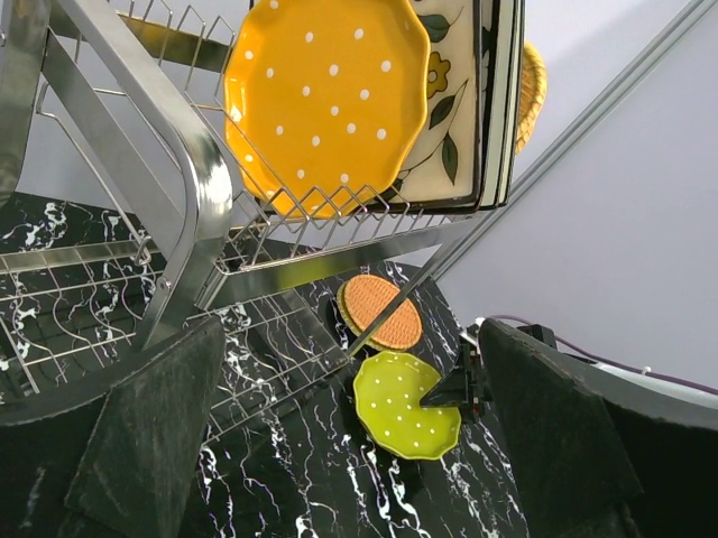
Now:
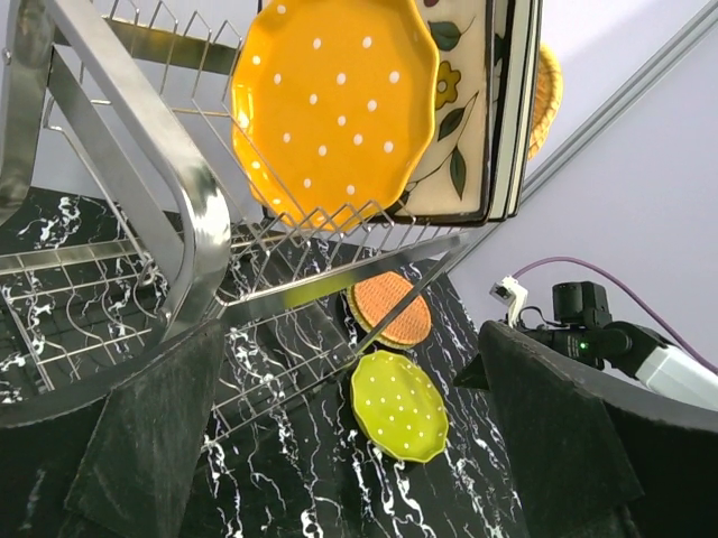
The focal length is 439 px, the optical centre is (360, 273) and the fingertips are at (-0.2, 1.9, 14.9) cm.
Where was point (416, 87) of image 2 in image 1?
[408, 74]
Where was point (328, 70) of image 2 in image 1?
[320, 62]
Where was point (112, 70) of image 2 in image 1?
[113, 40]
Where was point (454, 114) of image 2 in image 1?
[445, 103]
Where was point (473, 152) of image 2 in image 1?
[465, 138]
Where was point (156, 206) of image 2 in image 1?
[155, 181]
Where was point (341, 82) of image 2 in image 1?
[334, 73]
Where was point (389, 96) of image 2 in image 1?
[381, 85]
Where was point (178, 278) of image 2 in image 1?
[177, 247]
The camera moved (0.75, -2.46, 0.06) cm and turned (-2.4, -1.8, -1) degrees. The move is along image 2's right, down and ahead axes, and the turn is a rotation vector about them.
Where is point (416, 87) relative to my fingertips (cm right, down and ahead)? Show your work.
Match in image 1: (408, 74)
Lens distortion: small
Without the rotation = (408, 74) rotated by (2.4, 1.8, 1) degrees = (427, 52)
Shift in y = 52 - 87 = -35 px
Pixels from centre = 52 - 273 = -221 px
Depth = (focal length * move down - pixels from centre * move ahead) / shift = (439 * (-2.46) - (-221) * 0.06) / (-35) = (-1079.94 - (-13.26)) / (-35) = -1066.68 / (-35) = 30.5 cm
Right of the camera = (x - centre x) * depth / focal length = (416 - 360) * 30.5 / 439 = 3.9 cm
Down from the camera = (y - centre y) * depth / focal length = (87 - 273) * 30.5 / 439 = -12.9 cm
From the fingertips = (right, down, depth) - fingertips = (3.9, -12.9, 30.5) - (-0.2, 1.9, 14.9) = (4.1, -14.8, 15.6) cm
Between the fingers? no
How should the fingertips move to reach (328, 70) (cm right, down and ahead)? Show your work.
Match in image 1: (320, 62)
Lens distortion: small
Without the rotation = (320, 62) rotated by (2.4, 1.8, 1) degrees = (337, 39)
Shift in y = 39 - 70 = -31 px
Pixels from centre = 39 - 273 = -234 px
Depth = (focal length * move down - pixels from centre * move ahead) / shift = (439 * (-2.46) - (-234) * 0.06) / (-31) = (-1079.94 - (-14.04)) / (-31) = -1065.9 / (-31) = 34.4 cm
Right of the camera ≈ -2.6 cm
Down from the camera ≈ -16.1 cm
From the fingertips = (right, down, depth) - fingertips = (-2.6, -16.1, 34.4) - (-0.2, 1.9, 14.9) = (-2.4, -18.0, 19.5) cm
Between the fingers? no
